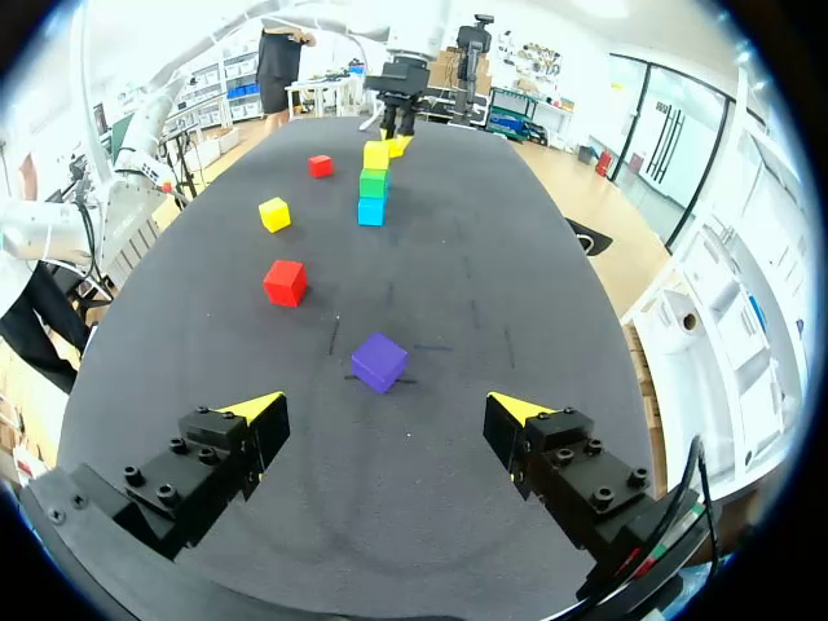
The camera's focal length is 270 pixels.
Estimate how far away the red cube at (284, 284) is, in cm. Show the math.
Physical span ≈ 4.0 cm
Endpoints: (282, 304), (287, 261)
Span in pixels = √((287 − 282)² + (304 − 261)²) = 43 px
Distance = focal length × physical span ÷ span in pixels = 270 × 4.0 ÷ 43 = 25.1 cm
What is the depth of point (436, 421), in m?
0.192
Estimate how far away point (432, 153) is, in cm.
51.4
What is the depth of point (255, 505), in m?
0.136
